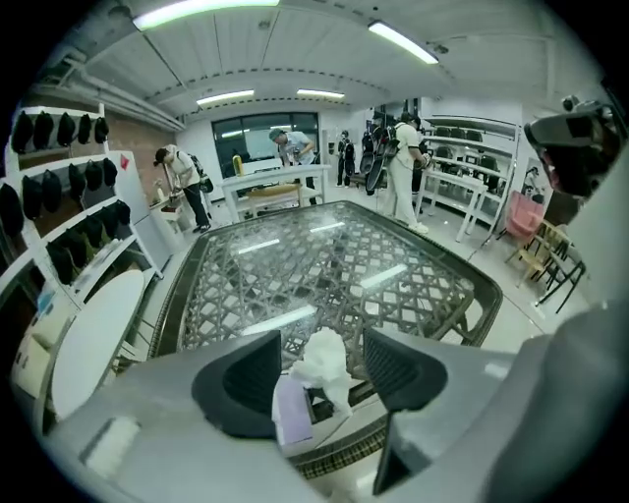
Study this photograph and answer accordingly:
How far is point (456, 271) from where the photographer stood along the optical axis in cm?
24.9

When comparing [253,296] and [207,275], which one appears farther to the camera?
[207,275]

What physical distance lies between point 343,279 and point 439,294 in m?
0.179

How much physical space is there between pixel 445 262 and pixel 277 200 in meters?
0.976

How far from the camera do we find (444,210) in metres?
2.345

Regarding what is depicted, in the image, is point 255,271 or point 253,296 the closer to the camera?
point 253,296

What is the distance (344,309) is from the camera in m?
0.220

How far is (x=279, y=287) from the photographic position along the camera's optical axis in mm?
263

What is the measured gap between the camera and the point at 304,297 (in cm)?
24.4

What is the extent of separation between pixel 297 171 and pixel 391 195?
1561mm

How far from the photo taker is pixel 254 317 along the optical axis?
212 millimetres

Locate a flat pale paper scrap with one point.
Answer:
(290, 416)

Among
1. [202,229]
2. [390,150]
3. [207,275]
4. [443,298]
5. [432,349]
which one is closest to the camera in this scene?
[432,349]

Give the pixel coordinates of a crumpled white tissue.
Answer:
(323, 359)

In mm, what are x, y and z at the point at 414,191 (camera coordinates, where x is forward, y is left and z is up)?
(2111, -1576, 1104)

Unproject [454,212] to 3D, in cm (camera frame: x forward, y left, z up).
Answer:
(229.3, -269.3, 89.1)

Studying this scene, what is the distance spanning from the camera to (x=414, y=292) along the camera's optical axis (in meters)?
0.231

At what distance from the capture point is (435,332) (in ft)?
0.547

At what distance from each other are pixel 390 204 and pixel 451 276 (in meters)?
2.078
